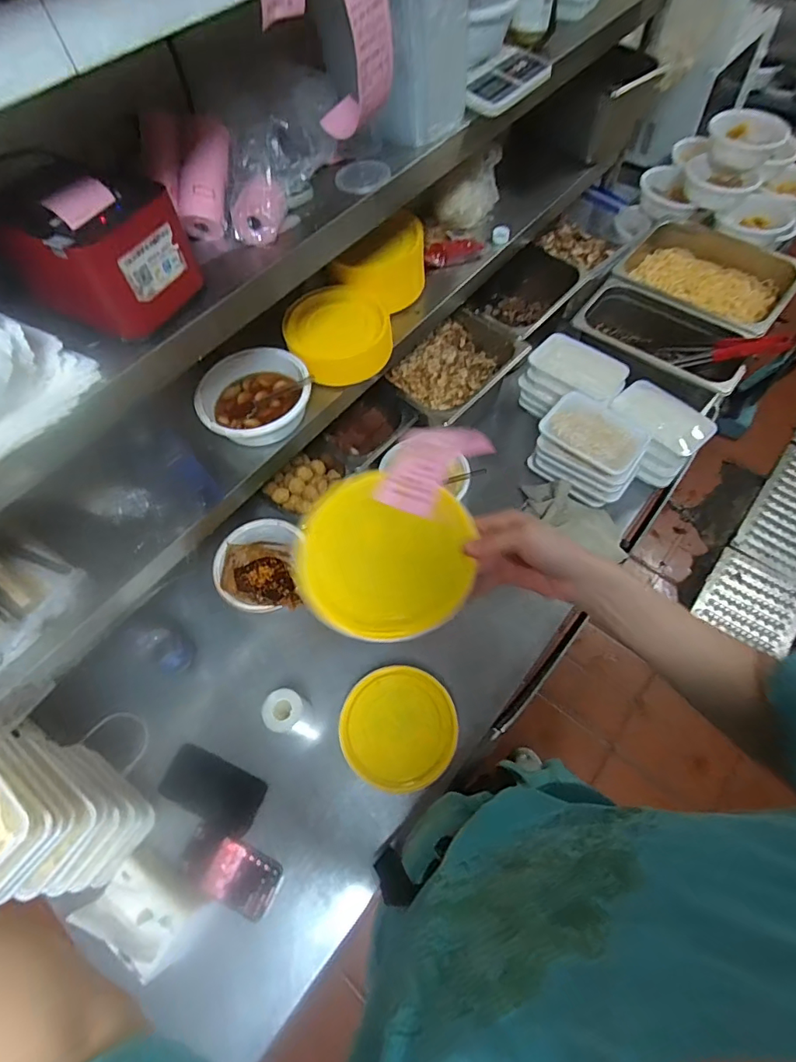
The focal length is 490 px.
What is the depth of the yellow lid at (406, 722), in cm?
71.5
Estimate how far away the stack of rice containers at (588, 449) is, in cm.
90.7
